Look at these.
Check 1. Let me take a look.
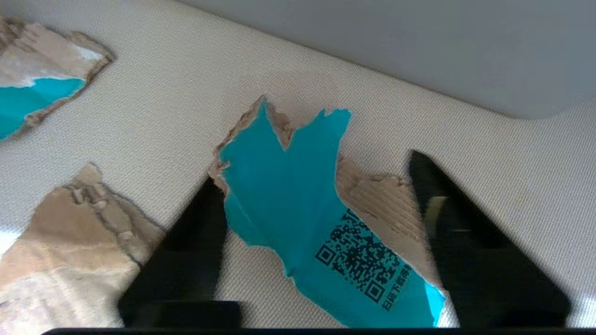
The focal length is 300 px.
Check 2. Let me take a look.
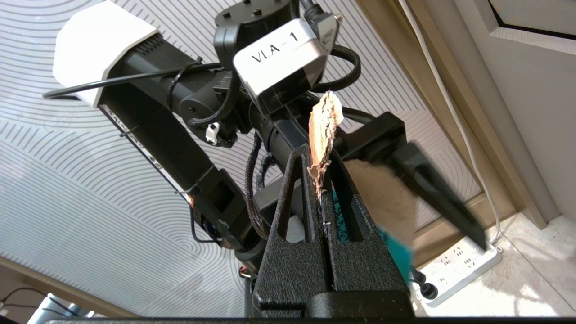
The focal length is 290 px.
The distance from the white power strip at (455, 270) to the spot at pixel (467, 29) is 0.589 m.
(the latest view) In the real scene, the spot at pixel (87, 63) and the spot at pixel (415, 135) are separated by 0.603 m, point to point.
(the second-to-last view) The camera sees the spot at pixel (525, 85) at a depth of 0.147 m.
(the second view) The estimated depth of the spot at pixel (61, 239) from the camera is 0.744 m.
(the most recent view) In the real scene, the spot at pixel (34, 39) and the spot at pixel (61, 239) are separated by 0.498 m, point to point.
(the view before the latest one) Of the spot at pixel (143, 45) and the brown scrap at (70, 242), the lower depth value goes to the brown scrap at (70, 242).
